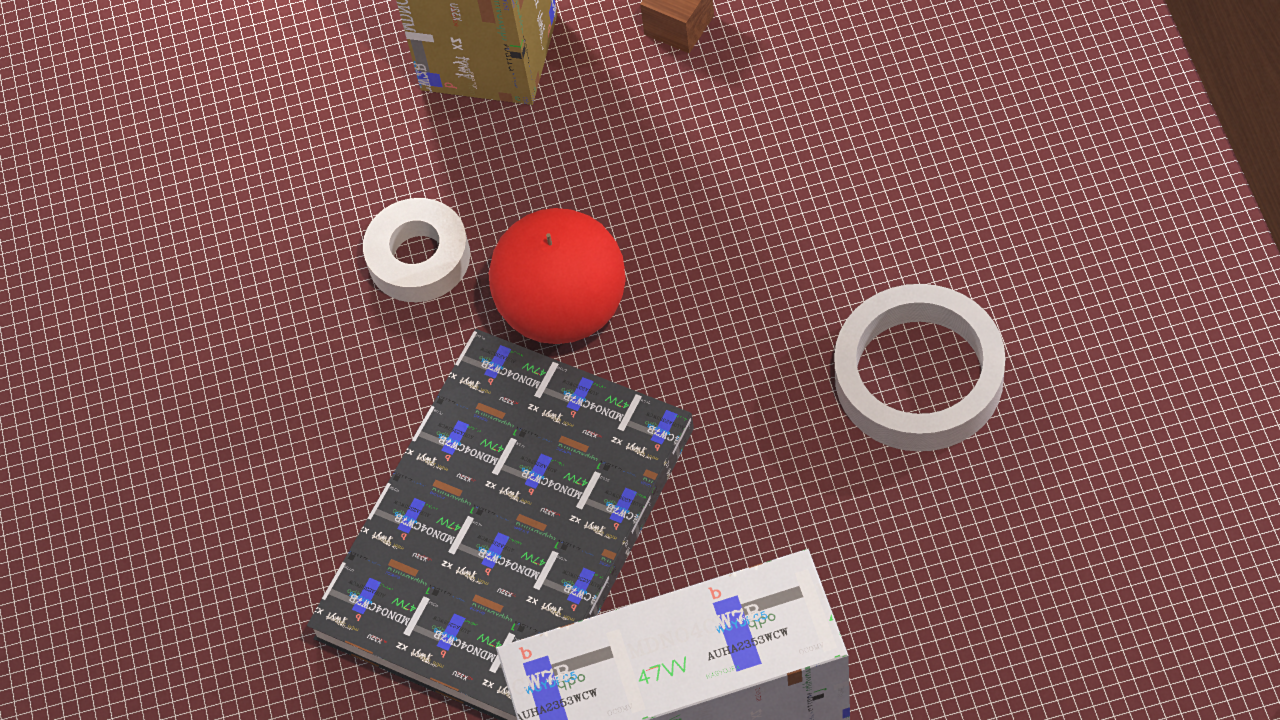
### How far are pixel (949, 327) and the book at pixel (500, 520) from each other? Tell me briefly.
approx 1ft

### What's the depth to the book at pixel (500, 520)? Tell me briefly.
Approximately 5ft.

### I need the actual distance from pixel (129, 371) to pixel (992, 370), not the on-screen one. Tell me briefly.
My estimate is 2ft.

### Less than 8ft from the camera: is that where pixel (992, 370) is? Answer yes or no.
yes

### How much is the distance from pixel (120, 15) to pixel (925, 416)? Tell me briefly.
2ft

### How far is pixel (662, 465) located from pixel (683, 41)? Tell me briefly.
Around 1ft, point to point.

